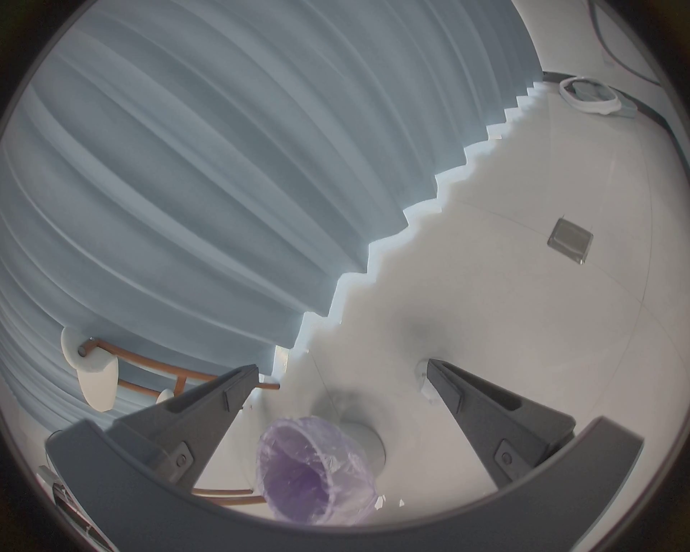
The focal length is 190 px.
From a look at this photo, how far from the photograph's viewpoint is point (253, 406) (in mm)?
734

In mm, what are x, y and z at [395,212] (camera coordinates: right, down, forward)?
(171, -213, 581)

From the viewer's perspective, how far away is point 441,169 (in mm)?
598

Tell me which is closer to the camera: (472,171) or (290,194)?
(290,194)

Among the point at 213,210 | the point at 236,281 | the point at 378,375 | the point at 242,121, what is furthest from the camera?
the point at 236,281

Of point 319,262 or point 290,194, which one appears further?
point 319,262

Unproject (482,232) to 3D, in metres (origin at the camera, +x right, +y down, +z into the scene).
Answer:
(0.423, -0.138, 0.476)

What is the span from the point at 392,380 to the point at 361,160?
1.936ft

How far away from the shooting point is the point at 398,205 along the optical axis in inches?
23.04

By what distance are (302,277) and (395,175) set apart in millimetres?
448

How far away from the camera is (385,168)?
50.7cm

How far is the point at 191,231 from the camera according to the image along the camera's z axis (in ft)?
1.127

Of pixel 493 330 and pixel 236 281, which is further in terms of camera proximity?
pixel 236 281

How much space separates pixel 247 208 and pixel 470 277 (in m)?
0.645

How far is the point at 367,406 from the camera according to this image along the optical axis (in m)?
0.459

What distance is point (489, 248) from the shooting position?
0.445m

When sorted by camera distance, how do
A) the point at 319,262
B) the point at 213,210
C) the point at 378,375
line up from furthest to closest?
the point at 319,262
the point at 378,375
the point at 213,210

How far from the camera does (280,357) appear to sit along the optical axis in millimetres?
777

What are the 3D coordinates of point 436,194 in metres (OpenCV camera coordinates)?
(0.337, -0.305, 0.603)

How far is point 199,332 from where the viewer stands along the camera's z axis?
537 mm

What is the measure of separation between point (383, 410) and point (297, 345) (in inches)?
17.46

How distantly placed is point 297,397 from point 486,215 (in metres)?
0.912

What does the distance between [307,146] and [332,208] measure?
0.640 ft
